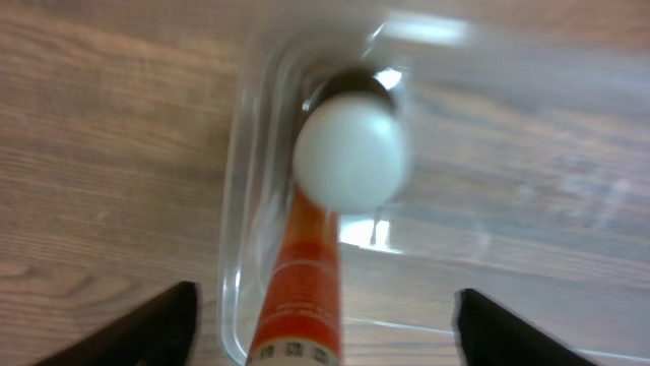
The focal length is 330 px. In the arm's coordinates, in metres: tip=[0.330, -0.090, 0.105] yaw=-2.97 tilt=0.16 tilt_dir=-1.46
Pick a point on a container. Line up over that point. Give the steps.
Container: pixel (515, 220)
Going straight down, the gripper lands at: (323, 184)
Error right in the picture ≈ 0.126 m
Error up in the picture ≈ -0.024 m
Picture right, in the arm's axes = (cos(yaw), sin(yaw)) = (cos(-2.97), sin(-2.97)) = (-0.985, -0.171)
Picture up, in the arm's axes = (-sin(yaw), cos(yaw)) = (0.171, -0.985)
Move = error right × picture right + error up × picture up = 0.126 × (-0.985, -0.171) + (-0.024) × (0.171, -0.985) = (-0.128, 0.002) m
New position = tip + move = (0.330, -0.090) + (-0.128, 0.002) = (0.202, -0.088) m
Length of the move = √((-0.128)² + 0.002²) = 0.128 m
Already lined up (within 0.02 m)? 0.128 ≥ 0.02, so no
